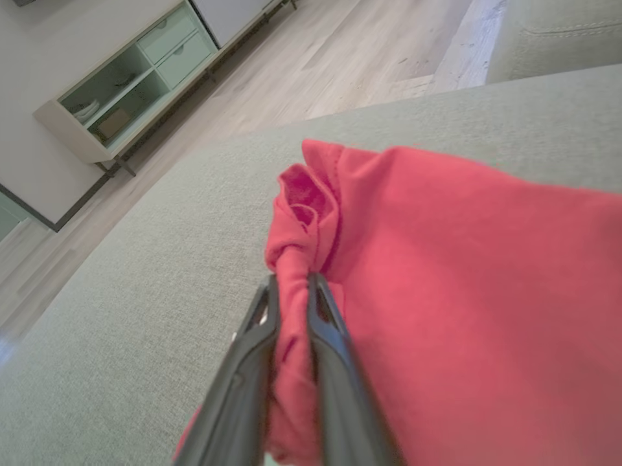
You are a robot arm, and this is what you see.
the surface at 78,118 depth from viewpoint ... 163.0 centimetres
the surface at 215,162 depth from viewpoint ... 40.4 centimetres
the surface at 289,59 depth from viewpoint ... 181.7 centimetres
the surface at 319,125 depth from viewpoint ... 33.9 centimetres
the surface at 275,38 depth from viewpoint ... 230.8 centimetres
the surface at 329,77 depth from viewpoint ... 140.6 centimetres
